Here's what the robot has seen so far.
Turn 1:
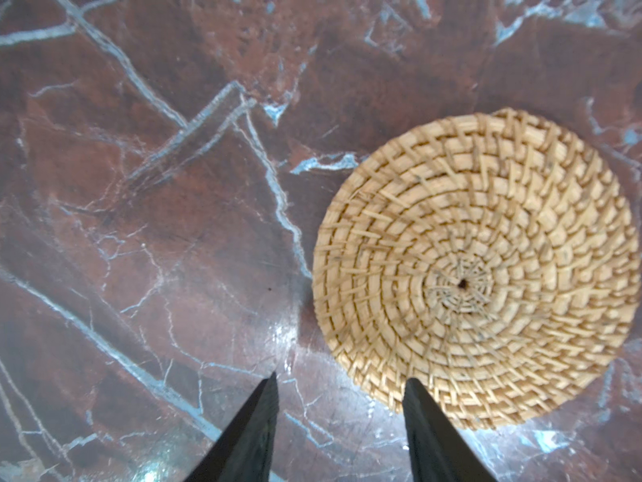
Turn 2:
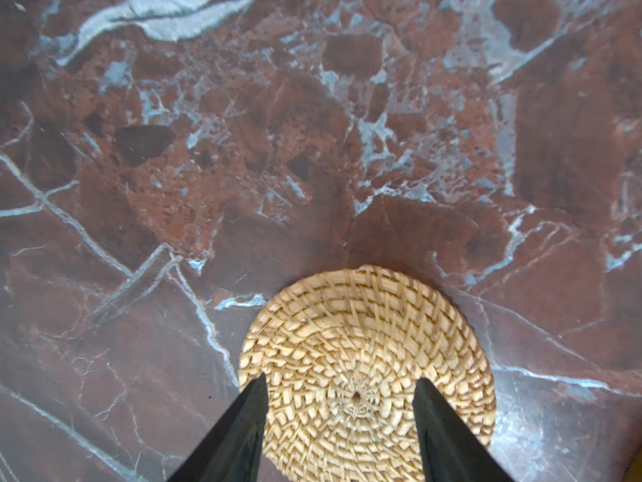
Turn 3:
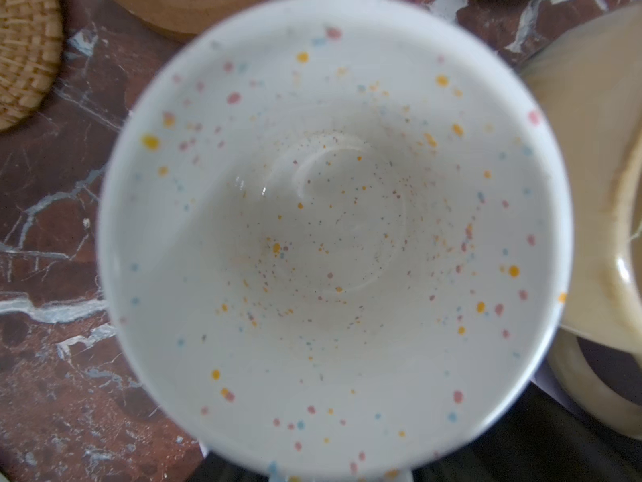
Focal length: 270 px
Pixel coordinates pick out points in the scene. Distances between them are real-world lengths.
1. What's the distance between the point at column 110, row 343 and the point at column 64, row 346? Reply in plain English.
I get 2.5 cm.
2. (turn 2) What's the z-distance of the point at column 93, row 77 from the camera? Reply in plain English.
11.6 cm or so.
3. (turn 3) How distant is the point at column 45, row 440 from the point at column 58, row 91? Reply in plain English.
Straight line: 19.0 cm.
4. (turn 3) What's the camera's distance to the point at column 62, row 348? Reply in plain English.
Close to 16.5 cm.
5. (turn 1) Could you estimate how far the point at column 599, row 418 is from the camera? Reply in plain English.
9.4 cm.
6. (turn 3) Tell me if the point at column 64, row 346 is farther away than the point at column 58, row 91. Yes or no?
yes
